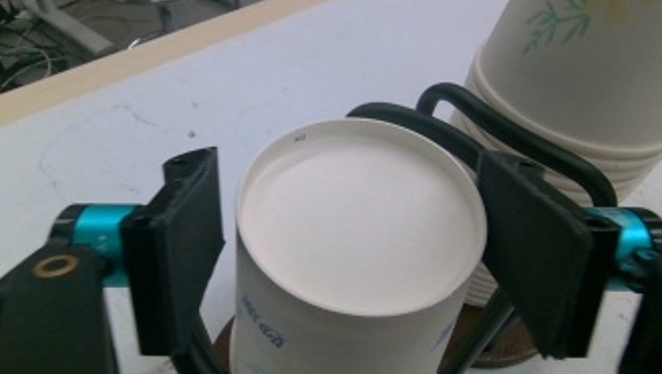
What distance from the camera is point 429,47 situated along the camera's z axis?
399 millimetres

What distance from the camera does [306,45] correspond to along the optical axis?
390 mm

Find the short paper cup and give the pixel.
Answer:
(355, 266)

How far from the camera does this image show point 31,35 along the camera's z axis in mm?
1484

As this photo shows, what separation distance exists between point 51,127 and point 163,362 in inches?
7.94

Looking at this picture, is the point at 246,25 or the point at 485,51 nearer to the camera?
the point at 485,51

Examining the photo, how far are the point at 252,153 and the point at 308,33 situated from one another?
0.166 meters

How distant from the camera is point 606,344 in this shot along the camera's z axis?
22.5 centimetres

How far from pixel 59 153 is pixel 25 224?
59mm

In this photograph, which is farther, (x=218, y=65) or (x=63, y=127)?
(x=218, y=65)

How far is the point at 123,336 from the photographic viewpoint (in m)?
0.208

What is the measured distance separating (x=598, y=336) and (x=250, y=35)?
34.5 cm

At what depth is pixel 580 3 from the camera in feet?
0.391

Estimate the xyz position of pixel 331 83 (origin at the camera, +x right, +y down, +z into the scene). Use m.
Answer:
(-0.001, -0.085, 0.355)

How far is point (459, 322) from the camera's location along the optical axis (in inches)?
8.35

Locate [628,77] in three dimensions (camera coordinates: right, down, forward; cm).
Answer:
(8.1, -3.0, 12.2)

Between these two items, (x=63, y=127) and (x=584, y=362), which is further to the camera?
(x=63, y=127)

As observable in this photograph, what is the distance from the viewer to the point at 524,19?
13.6 cm
